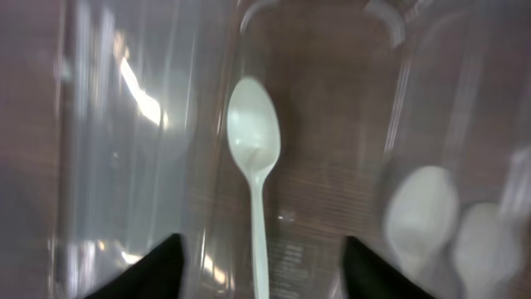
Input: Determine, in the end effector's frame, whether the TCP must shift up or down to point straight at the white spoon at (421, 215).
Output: Down
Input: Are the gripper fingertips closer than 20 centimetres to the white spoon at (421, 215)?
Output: Yep
